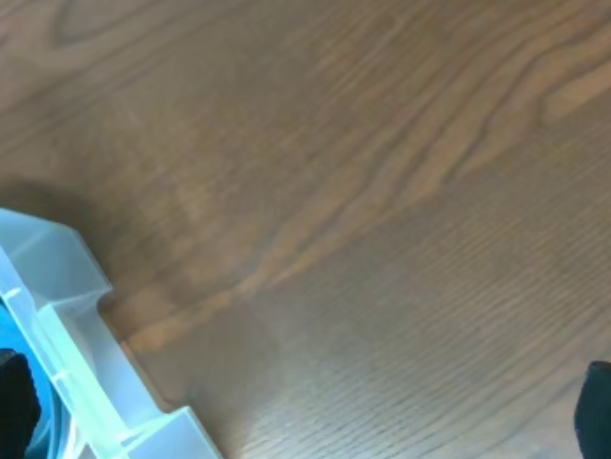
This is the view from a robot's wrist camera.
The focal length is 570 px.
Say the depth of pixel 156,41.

roughly 43.4 cm

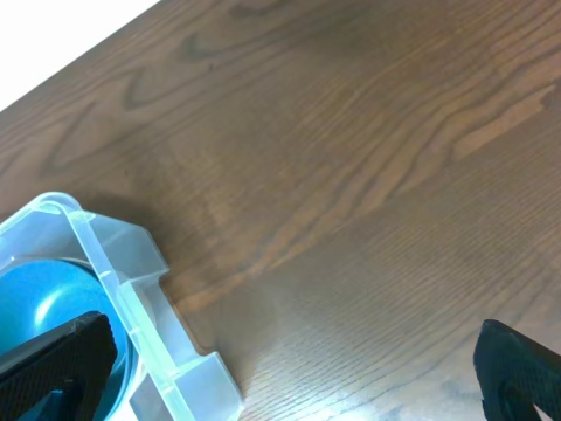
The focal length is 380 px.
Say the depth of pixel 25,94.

roughly 49.6 cm

